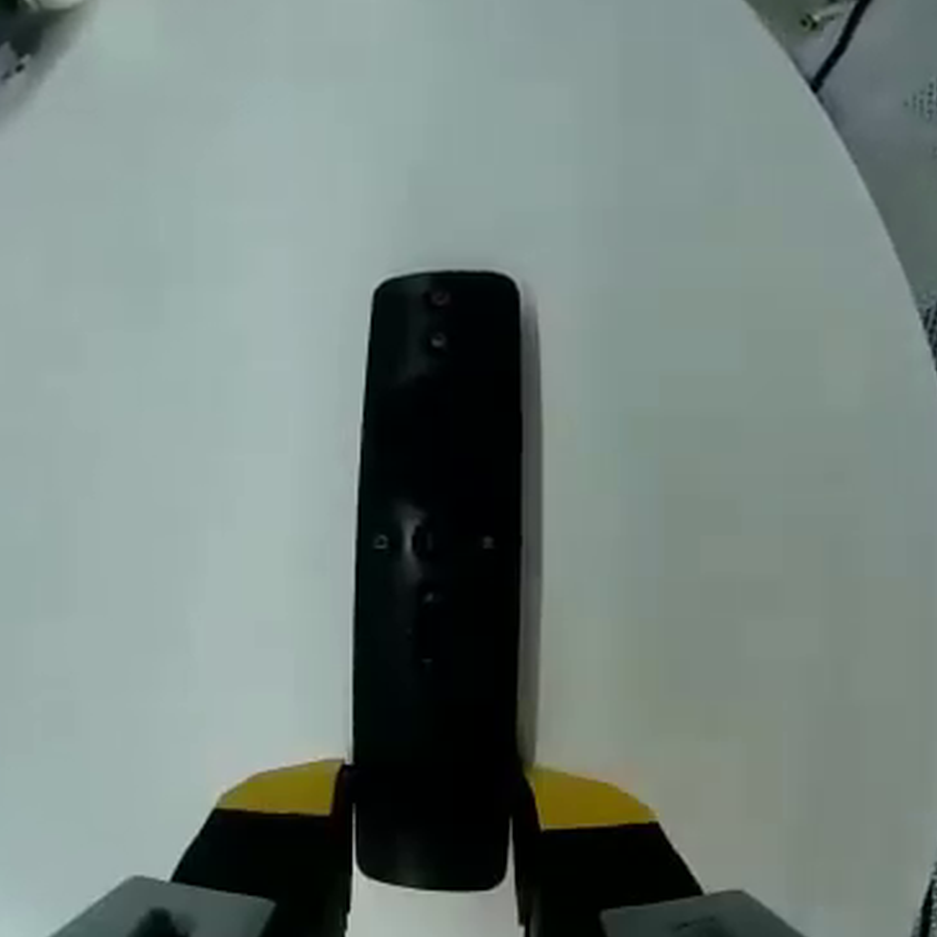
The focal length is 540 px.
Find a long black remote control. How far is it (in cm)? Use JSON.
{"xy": [438, 531], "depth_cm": 11.5}
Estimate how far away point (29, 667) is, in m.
0.149
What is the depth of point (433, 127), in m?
0.158
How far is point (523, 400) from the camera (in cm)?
14.0
